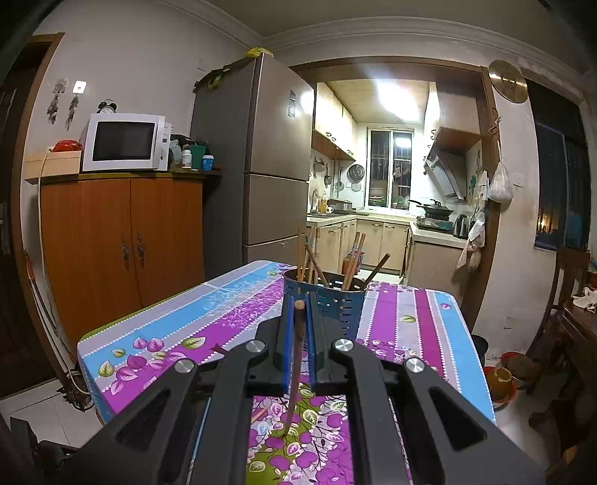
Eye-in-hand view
Which is nearer to the camera, would you say: the surface at <483, 277> or the surface at <467, 333>? Answer: the surface at <467, 333>
Depth check: which is nearer the camera, the surface at <276, 111> or the surface at <455, 198>? Answer: the surface at <276, 111>
How far back from the lens is the surface at <284, 155>? Answer: 1.205 meters
how far away is the surface at <246, 252> from the camera in this shot Answer: 1.111 meters
From the camera, how far is the surface at <216, 103>? Answer: 1.107 meters
How far do you reckon the surface at <276, 111> is from the surface at <284, 155>? Answer: 0.254 meters
If you measured straight from the surface at <246, 252> to the surface at <216, 103> with a ruler, what would you get? Answer: 0.913 meters
